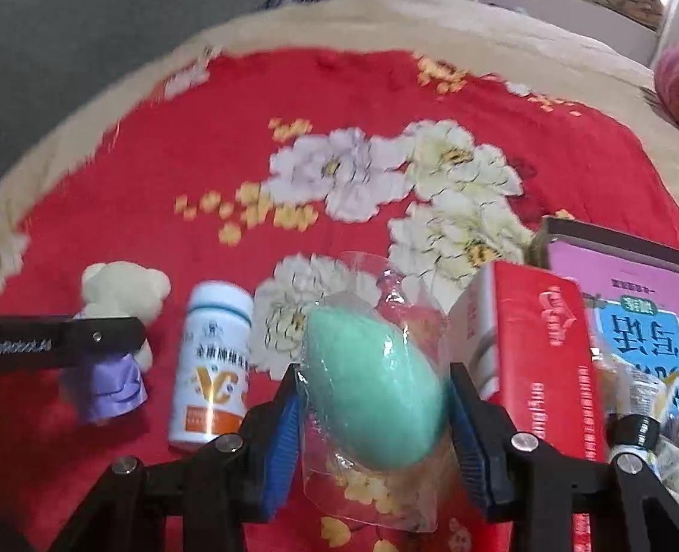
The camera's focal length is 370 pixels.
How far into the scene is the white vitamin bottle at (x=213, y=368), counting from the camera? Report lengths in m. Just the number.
0.206
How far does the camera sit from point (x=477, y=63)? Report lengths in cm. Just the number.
64.3
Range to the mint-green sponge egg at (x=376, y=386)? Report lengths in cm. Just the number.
9.6
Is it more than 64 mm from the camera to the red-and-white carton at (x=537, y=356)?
Yes
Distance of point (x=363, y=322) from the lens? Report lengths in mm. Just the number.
112
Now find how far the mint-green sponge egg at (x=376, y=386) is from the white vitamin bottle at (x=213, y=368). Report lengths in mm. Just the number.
142
